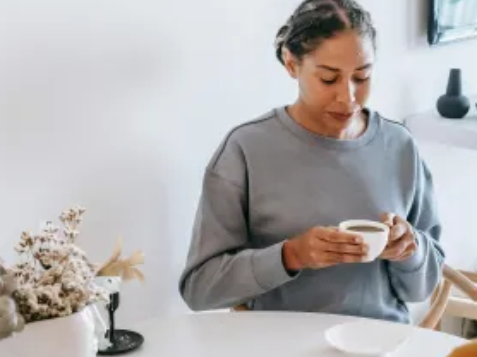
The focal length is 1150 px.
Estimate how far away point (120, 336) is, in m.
1.88
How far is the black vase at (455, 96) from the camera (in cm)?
334.0
